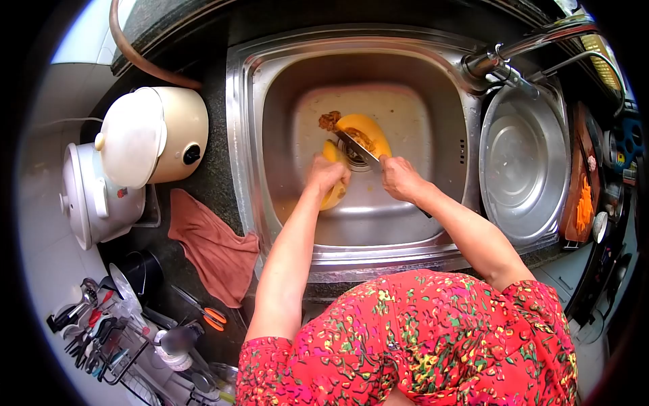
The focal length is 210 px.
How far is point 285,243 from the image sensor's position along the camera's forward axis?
0.953 feet

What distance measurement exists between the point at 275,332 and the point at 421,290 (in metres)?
0.176

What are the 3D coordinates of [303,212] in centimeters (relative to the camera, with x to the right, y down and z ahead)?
(-5.0, 1.2, 32.7)

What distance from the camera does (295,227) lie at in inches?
12.15

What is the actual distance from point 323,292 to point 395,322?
0.213 metres

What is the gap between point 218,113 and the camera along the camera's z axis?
0.298m

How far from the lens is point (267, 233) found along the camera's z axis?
1.193 ft

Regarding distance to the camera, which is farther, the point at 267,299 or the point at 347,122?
the point at 347,122

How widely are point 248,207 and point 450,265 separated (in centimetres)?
39.1

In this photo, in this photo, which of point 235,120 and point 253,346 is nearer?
point 253,346

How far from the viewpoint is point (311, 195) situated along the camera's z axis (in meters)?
0.345

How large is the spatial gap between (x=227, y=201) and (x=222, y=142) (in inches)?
4.14

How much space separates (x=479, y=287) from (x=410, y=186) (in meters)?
0.192

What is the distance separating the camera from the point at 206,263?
37.5cm

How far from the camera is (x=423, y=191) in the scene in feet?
1.014

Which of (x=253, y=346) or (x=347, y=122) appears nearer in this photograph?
(x=253, y=346)

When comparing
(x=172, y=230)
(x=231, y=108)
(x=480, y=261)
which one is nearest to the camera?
(x=480, y=261)

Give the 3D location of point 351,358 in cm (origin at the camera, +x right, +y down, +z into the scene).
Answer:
(1.5, 14.0, 15.2)

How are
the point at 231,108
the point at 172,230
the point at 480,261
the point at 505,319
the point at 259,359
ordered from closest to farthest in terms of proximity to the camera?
the point at 505,319 → the point at 259,359 → the point at 480,261 → the point at 231,108 → the point at 172,230

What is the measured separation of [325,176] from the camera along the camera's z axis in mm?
364

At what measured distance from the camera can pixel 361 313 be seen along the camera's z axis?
204 mm

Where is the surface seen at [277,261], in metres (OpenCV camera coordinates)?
(-0.079, 0.077, 0.271)

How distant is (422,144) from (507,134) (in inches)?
8.47
